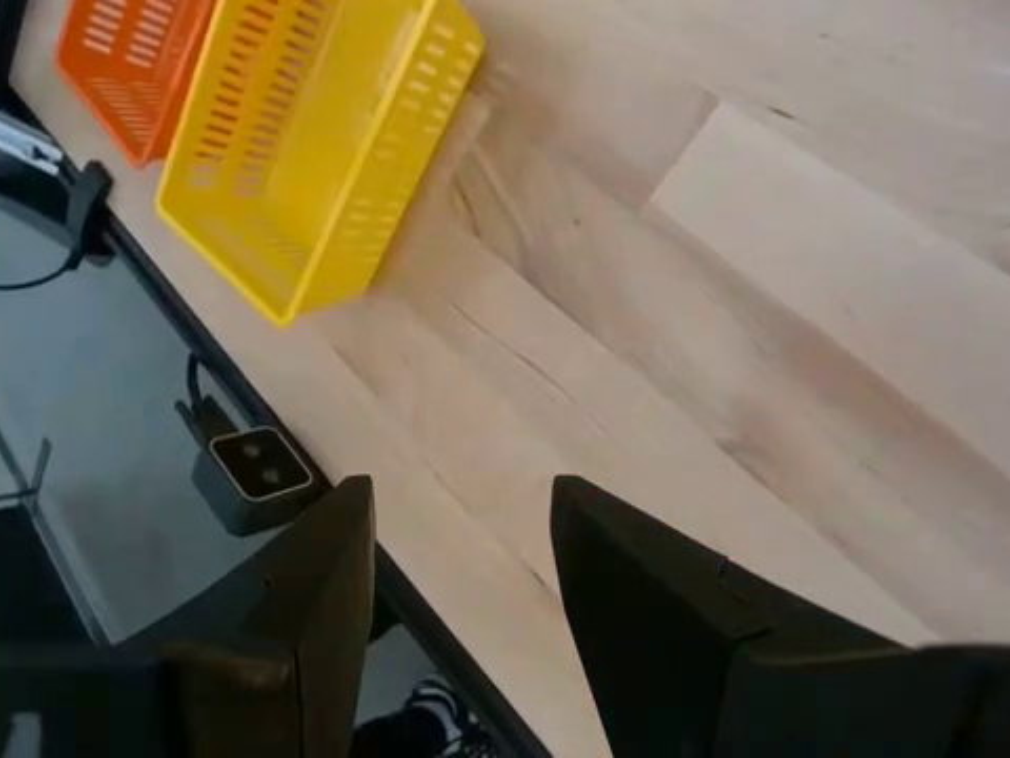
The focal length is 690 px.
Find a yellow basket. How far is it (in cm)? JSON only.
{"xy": [331, 81], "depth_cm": 33.5}
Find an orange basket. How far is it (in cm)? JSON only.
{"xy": [129, 49], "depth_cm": 39.8}
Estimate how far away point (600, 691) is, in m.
0.087
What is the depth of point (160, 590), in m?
1.876
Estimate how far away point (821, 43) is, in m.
0.215
